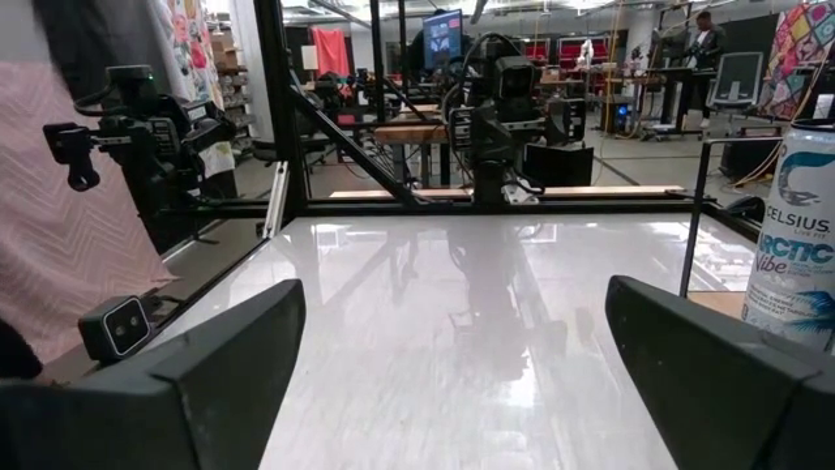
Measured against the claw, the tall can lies right.
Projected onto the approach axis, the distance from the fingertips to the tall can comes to 16.0 cm.
